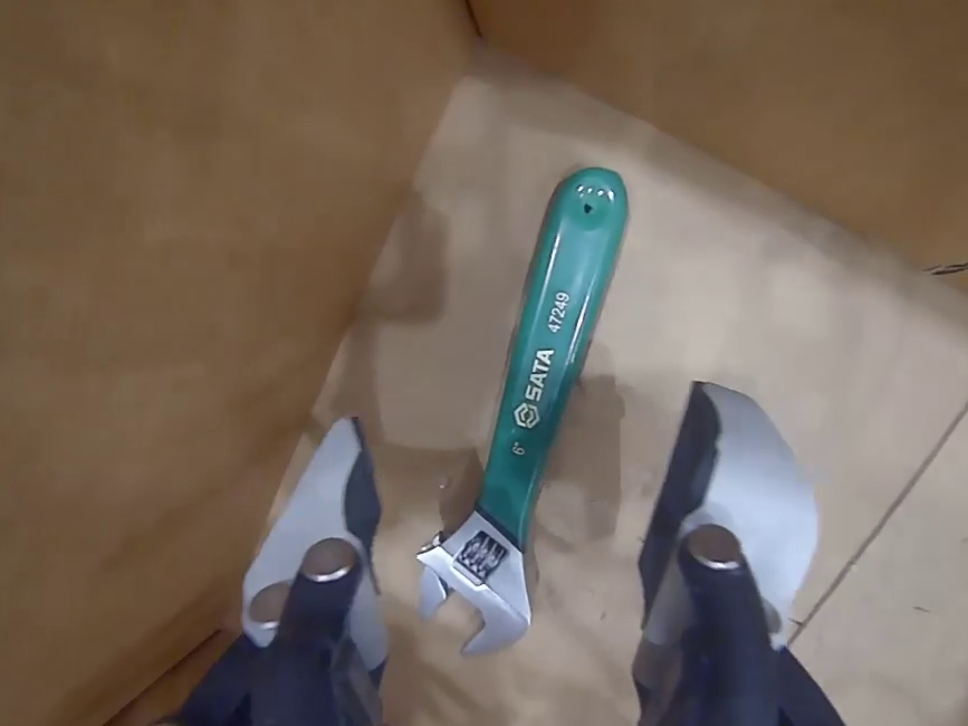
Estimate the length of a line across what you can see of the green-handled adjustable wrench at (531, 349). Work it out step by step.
Physical span: about 12.9 cm
Edge pixels: (471, 602), (574, 173)
Span in pixels = sqrt((574 - 471)^2 + (602 - 173)^2) = 441 px
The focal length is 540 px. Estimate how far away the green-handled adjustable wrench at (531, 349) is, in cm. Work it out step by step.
Depth = focal length * physical span / span in pixels = 540 * 12.9 / 441 = 15.8 cm
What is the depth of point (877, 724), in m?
0.177
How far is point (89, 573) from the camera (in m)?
0.107
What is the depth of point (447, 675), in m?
0.189
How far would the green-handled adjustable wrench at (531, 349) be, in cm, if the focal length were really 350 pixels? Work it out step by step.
Depth = focal length * physical span / span in pixels = 350 * 12.9 / 441 = 10.2 cm
